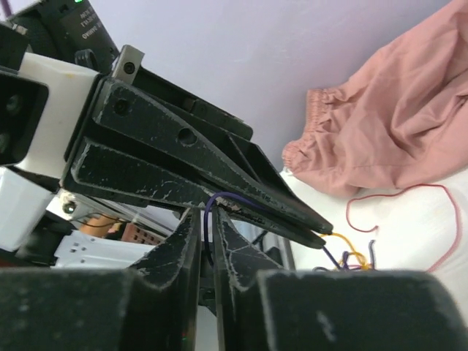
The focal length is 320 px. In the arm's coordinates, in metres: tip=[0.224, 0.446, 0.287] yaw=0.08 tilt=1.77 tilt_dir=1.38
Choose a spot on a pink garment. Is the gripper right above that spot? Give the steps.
Pink garment: at (422, 112)
Spot straight below the gripper: (204, 212)
Error right in the picture ≈ 0.126 m
Error up in the picture ≈ 0.245 m
Picture right, in the arm's axes = (cos(yaw), sin(yaw)) = (cos(0.08), sin(0.08)) = (0.997, 0.080)
Picture up, in the arm's axes = (-sin(yaw), cos(yaw)) = (-0.080, 0.997)
Move = error right × picture right + error up × picture up = 0.126 × (0.997, 0.080) + 0.245 × (-0.080, 0.997) = (0.106, 0.254) m
Target = tip + move = (0.224, 0.446) + (0.106, 0.254) = (0.330, 0.700) m
Distance to move = √(0.106² + 0.254²) = 0.275 m
Lined up (within 0.02 m)? 0.275 ≥ 0.02, so no
